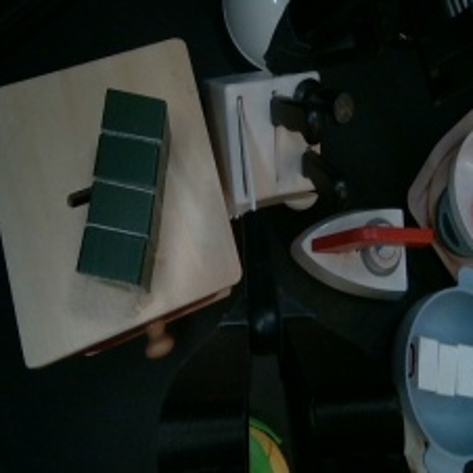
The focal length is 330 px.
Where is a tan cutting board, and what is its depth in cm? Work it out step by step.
Position in the image: (68, 178)
Opposite edges: (0, 229), (215, 176)
Span in the image = sqrt((215 - 0)^2 + (229 - 176)^2) = 221 px
True span ≈ 14.0 cm
Depth = focal length * true span / span in the image = 330 * 14.0 / 221 = 20.9 cm
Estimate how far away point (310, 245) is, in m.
0.324
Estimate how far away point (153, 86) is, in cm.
23.0
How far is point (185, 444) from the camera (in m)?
0.069
